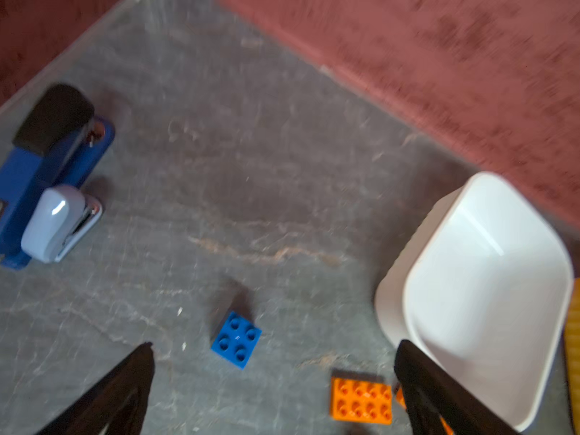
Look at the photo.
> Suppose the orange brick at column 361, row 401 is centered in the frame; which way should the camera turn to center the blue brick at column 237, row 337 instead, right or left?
left
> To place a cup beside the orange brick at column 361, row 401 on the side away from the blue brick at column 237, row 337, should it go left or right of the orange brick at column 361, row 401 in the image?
right
